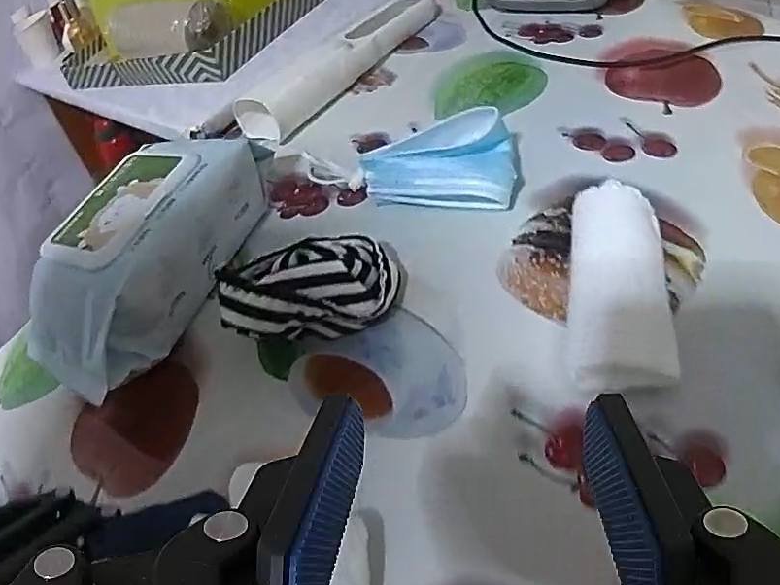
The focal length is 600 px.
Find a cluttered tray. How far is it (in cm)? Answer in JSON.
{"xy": [201, 36], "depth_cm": 50.2}
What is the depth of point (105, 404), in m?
0.27
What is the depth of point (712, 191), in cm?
29.9
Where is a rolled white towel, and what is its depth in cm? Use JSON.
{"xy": [619, 279], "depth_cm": 24.1}
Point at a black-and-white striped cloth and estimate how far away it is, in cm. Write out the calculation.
Position in the image: (313, 289)
Opposite edges: (215, 294), (402, 284)
Size in the image = √((402 - 215)² + (294 - 284)²) = 187 px
True size ≈ 8.6 cm
Distance from the camera = focal length · true size / size in the image = 600 · 8.6 / 187 = 27.6 cm
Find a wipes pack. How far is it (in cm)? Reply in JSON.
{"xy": [152, 230], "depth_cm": 26.5}
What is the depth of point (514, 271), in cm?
28.4
